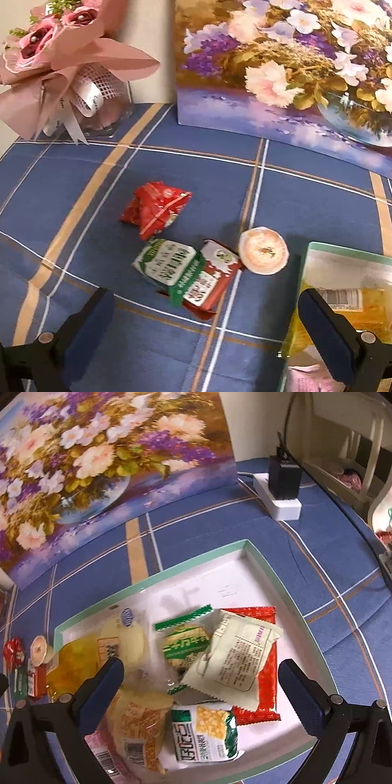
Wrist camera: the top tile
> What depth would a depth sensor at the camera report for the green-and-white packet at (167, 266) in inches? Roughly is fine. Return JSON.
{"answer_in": 7}
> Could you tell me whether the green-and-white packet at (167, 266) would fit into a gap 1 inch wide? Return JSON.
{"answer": false}
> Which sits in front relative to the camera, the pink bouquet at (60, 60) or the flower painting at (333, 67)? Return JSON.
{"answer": "pink bouquet"}
